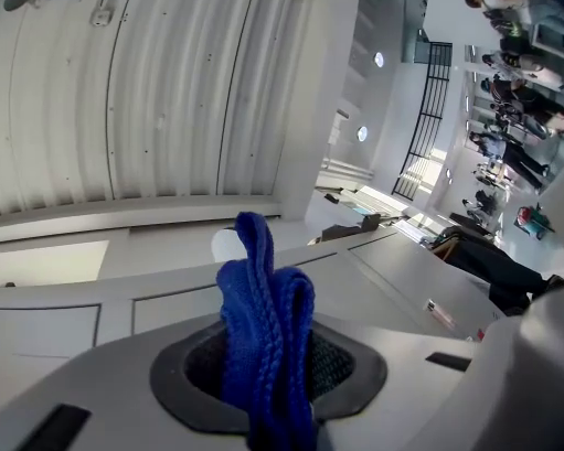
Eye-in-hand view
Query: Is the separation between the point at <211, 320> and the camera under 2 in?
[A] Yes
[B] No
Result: [B]
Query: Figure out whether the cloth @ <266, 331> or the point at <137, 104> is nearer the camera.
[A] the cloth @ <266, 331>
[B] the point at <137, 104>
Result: [A]
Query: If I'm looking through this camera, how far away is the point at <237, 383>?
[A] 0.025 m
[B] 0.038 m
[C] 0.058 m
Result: [C]
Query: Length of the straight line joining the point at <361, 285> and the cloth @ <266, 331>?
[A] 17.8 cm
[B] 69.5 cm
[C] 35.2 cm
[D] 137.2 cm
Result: [A]
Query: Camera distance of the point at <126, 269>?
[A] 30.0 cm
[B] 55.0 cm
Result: [B]
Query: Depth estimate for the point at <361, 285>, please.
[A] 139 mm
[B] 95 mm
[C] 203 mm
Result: [C]
